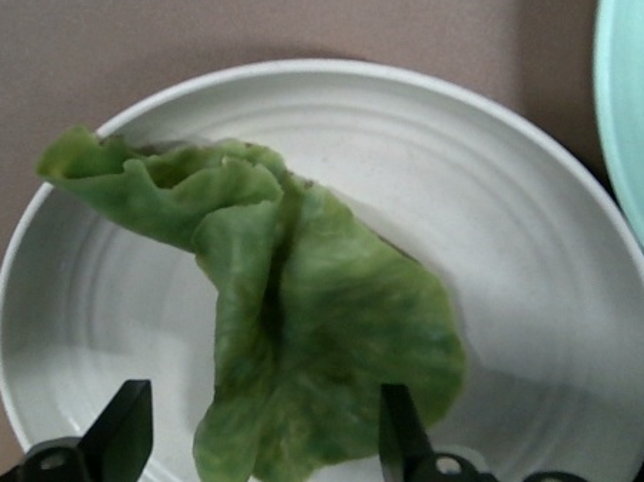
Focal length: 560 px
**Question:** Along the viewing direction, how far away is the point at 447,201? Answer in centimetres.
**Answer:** Roughly 15.7 cm.

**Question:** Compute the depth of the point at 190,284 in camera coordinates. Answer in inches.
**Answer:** Roughly 6.9 in.

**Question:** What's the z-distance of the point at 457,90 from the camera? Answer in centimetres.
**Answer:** Its depth is about 12.9 cm.

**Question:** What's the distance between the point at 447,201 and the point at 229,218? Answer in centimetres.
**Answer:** It's about 6.1 cm.

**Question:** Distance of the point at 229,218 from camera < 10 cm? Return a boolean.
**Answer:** False

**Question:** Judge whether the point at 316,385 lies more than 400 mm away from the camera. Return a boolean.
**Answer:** False

